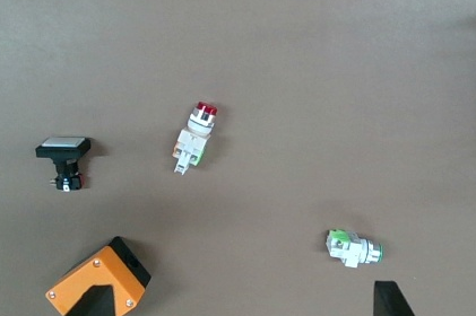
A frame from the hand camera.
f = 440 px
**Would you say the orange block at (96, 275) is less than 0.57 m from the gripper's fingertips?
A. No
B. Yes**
B

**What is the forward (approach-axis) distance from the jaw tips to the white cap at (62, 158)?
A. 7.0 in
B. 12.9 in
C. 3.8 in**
B

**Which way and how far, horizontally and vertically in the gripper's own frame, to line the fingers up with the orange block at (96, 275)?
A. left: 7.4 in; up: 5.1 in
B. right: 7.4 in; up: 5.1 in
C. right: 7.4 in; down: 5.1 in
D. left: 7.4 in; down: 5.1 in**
D

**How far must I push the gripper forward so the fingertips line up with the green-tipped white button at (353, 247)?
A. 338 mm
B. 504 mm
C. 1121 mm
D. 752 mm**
A

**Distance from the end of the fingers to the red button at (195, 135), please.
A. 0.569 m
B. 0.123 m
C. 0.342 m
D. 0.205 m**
C

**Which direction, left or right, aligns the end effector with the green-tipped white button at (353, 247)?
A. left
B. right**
B

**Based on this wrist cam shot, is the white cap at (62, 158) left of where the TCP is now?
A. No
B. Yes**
B

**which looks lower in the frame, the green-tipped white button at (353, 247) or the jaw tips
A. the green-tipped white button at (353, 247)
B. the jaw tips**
B

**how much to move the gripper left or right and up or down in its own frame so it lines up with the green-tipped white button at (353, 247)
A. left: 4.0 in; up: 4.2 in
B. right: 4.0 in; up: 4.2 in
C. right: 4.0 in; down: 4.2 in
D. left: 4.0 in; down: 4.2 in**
C

